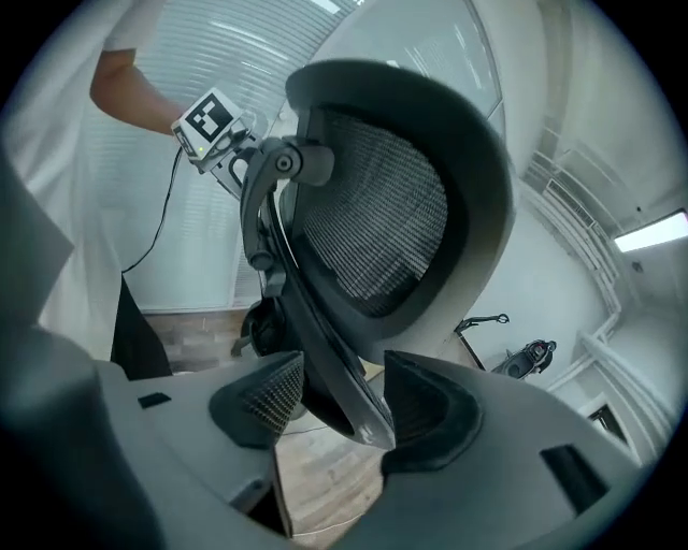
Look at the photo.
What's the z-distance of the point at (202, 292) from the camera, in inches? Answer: I'd say 32 in.
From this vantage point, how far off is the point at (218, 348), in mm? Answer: 816 mm or so.
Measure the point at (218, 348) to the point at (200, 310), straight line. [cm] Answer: Straight line: 29 cm.
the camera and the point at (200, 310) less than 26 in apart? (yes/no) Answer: No
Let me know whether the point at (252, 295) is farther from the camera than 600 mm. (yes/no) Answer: Yes
